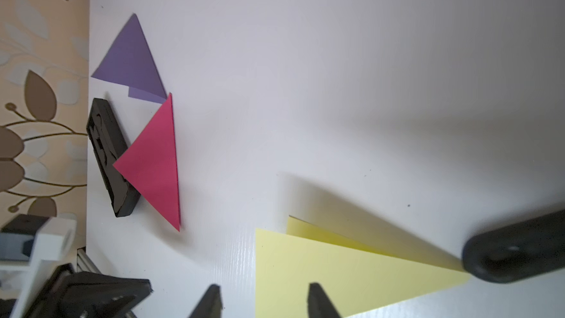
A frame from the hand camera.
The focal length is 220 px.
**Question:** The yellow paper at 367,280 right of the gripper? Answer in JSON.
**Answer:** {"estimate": true}

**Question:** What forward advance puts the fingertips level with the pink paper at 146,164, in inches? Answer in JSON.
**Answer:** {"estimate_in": 9.7}

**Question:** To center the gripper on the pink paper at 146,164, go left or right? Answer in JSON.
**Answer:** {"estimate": "left"}

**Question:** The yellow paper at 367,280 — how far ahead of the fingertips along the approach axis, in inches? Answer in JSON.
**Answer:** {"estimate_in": 2.3}

